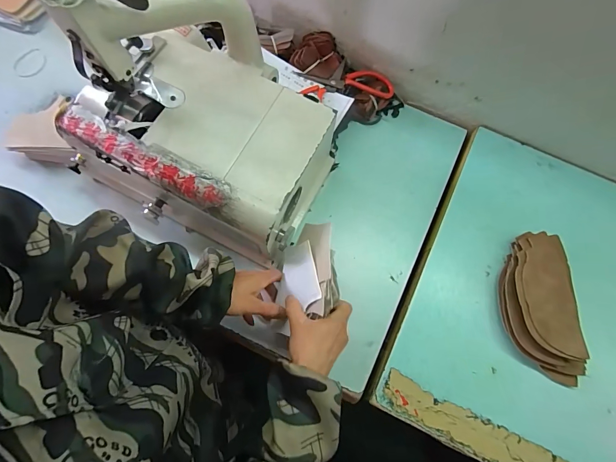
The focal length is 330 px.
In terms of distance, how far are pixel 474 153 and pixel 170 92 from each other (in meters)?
0.539

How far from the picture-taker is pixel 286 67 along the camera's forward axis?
60.3cm

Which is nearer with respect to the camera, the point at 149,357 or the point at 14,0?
the point at 149,357

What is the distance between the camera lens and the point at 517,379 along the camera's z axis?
1.674ft

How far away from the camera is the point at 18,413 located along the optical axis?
195 mm

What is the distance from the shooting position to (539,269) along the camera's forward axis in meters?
0.506

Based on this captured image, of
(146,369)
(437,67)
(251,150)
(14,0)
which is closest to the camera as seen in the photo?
(146,369)

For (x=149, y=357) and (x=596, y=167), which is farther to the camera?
(x=596, y=167)

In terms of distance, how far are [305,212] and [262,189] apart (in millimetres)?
154

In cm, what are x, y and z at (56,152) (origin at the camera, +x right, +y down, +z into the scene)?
(-44.9, -14.1, 58.5)

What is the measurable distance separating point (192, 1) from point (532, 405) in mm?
732

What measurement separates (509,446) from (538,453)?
0.043 m

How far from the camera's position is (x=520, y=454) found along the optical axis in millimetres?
481

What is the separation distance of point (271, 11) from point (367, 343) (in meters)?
0.621

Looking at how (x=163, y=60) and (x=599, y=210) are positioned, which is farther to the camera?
(x=599, y=210)

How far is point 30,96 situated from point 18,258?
0.522 m

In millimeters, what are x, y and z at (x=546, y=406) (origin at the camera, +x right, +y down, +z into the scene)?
(363, 267, 501)

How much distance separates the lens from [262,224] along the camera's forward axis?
435 millimetres

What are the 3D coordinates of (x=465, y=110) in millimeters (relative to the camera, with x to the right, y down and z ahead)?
(301, -231, 627)

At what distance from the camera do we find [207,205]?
44.7 centimetres

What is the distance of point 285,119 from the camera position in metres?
0.479

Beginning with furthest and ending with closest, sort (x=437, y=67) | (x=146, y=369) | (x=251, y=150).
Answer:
(x=437, y=67) → (x=251, y=150) → (x=146, y=369)

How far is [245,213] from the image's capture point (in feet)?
1.431
